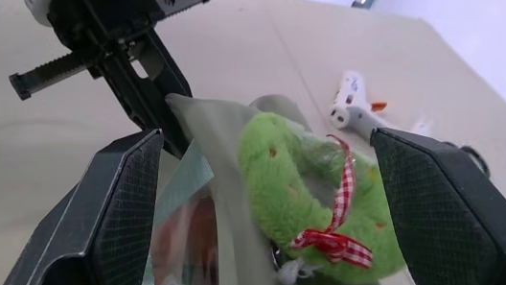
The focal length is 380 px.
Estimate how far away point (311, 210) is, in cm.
13.4
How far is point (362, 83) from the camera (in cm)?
53.7
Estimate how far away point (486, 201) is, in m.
0.064
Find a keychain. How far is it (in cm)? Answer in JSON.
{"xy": [310, 209], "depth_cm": 13.4}
